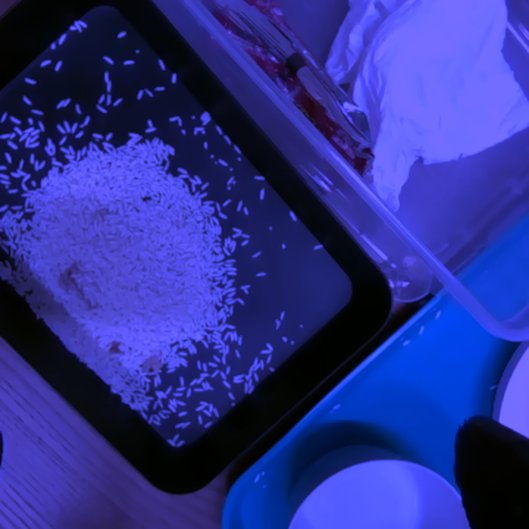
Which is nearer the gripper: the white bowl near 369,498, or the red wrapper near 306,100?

red wrapper

